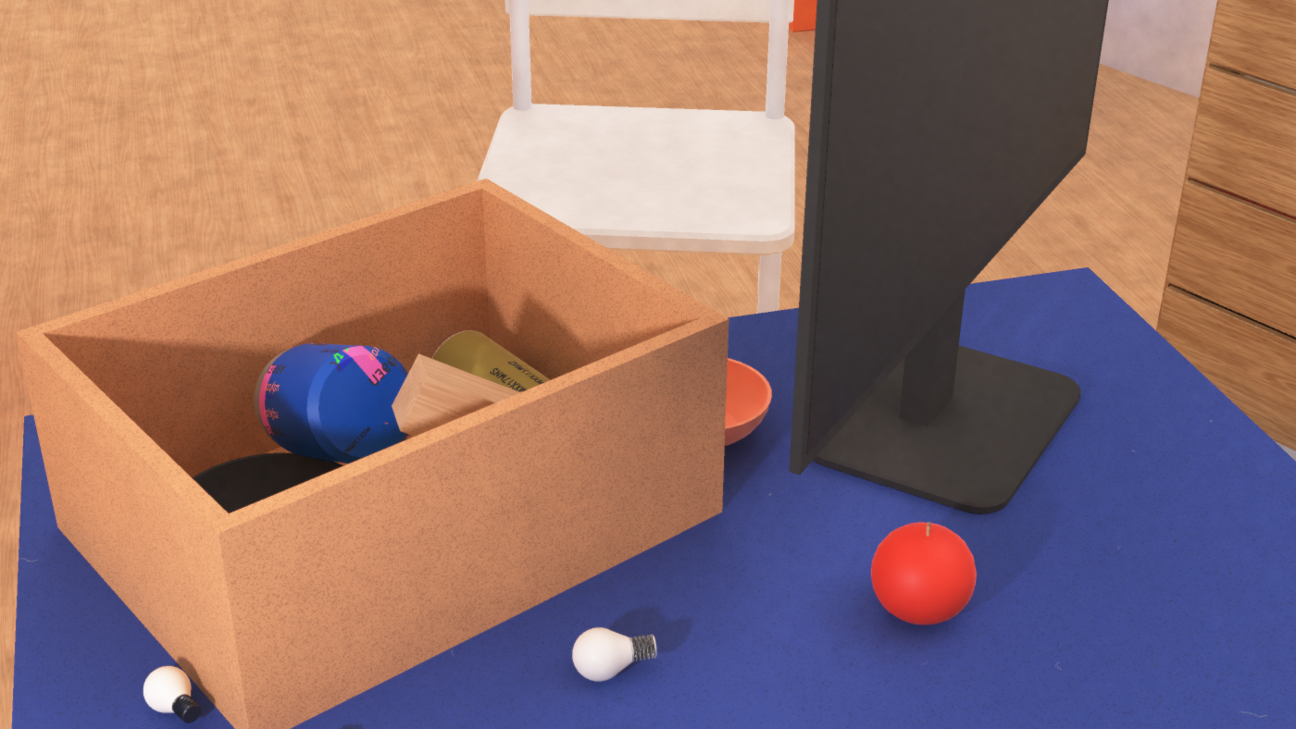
Q: Let me know the depth of the bulb at (171, 693).
A: 1.1 metres
Q: From the camera's point of view, is point (727, 434) or point (198, 56) farther away?
A: Point (198, 56)
Q: Can you tell how far the jar at (330, 401) is from the camera?
A: 1.2 metres
Q: Which is closest to the camera between point (121, 631) and point (193, 31)?
A: Point (121, 631)
Q: Is point (342, 424) more in the foreground than point (487, 248)?
A: Yes
